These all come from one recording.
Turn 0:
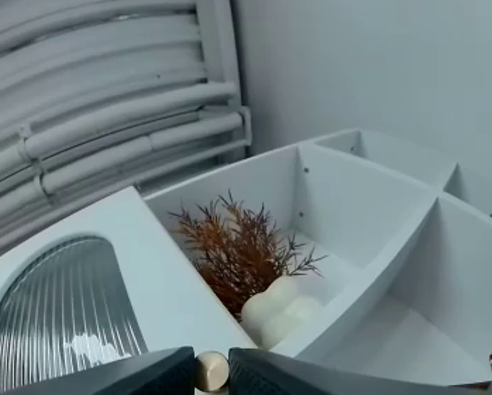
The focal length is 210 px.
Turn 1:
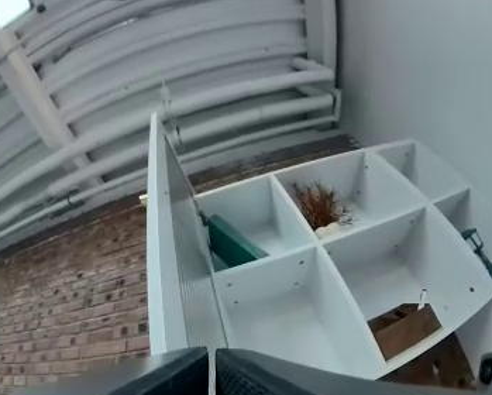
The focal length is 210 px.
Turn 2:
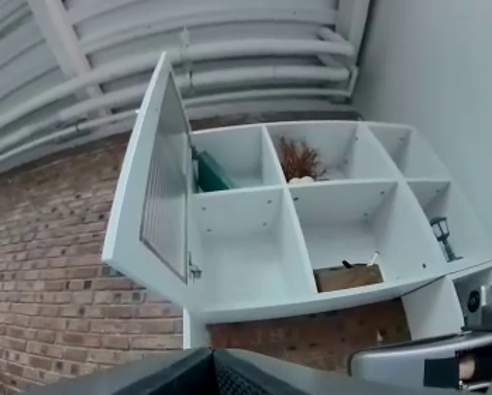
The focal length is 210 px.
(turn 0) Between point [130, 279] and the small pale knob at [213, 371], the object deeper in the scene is point [130, 279].
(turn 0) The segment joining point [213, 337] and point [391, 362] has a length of 39.2 centimeters.
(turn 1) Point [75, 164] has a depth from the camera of 117.3 centimeters.
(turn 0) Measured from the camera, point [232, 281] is 26.4 centimeters away.
